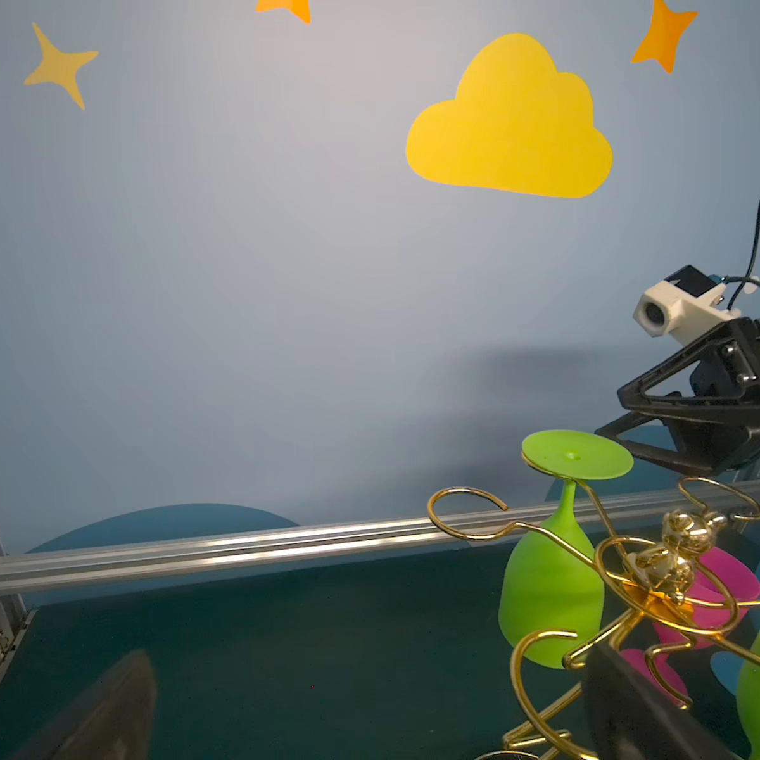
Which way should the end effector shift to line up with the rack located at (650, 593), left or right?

Right.

